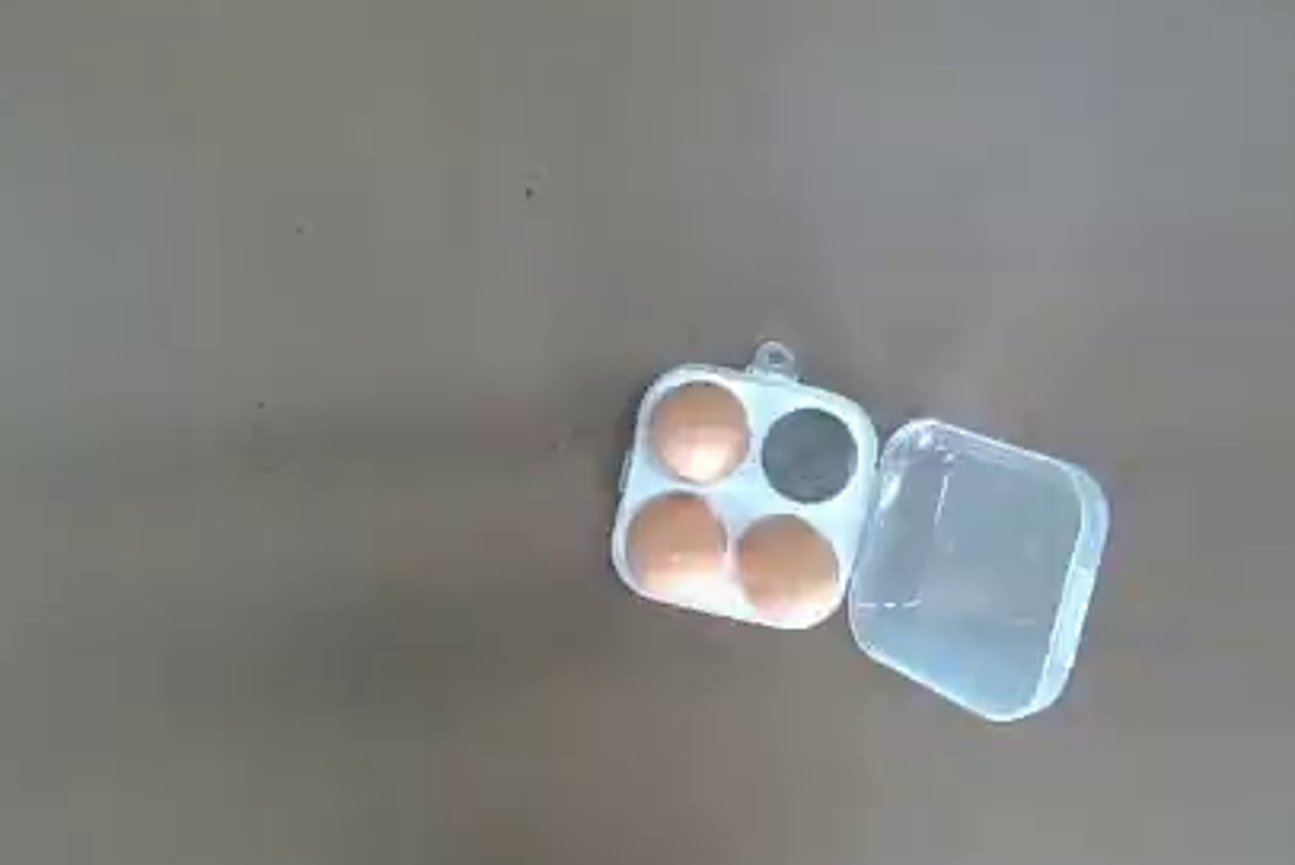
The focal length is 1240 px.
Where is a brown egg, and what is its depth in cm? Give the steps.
Location: (700, 432)
Edge pixels: (677, 387), (722, 476)
Size in pixels = sqrt((722 - 677)^2 + (476 - 387)^2) = 100 px
Real size ≈ 4.1 cm
Distance from the camera = focal length * real size / size in pixels = 1240 * 4.1 / 100 = 50.8 cm
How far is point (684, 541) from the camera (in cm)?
49.6
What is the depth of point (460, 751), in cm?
57.6
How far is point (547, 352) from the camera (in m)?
0.549
